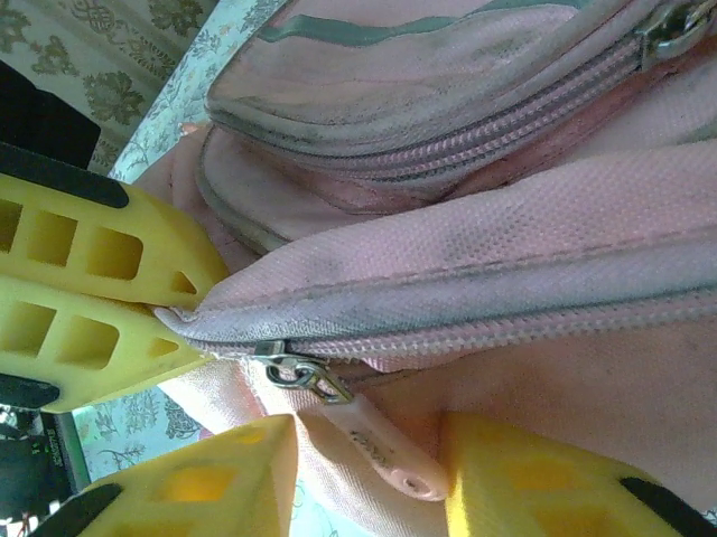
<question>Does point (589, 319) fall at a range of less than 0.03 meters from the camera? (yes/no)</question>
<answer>No</answer>
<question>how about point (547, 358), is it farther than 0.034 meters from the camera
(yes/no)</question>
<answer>Yes</answer>
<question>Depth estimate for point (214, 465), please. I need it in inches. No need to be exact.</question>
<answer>3 inches</answer>
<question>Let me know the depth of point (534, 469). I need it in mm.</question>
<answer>70 millimeters</answer>
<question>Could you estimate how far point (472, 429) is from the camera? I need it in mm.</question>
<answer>80 millimeters</answer>
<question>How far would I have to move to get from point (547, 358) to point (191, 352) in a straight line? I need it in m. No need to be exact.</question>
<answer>0.08 meters</answer>
